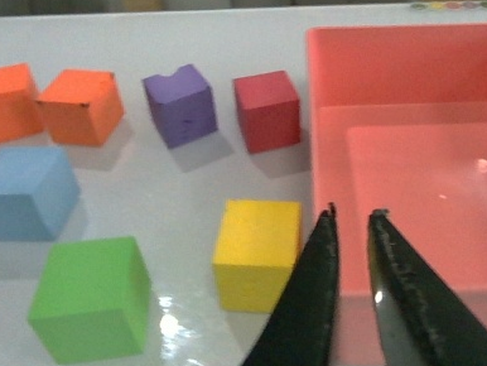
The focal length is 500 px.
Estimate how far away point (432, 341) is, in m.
0.07
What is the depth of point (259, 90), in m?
0.54
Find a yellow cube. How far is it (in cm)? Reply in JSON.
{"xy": [259, 251], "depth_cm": 36.4}
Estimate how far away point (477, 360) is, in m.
0.06
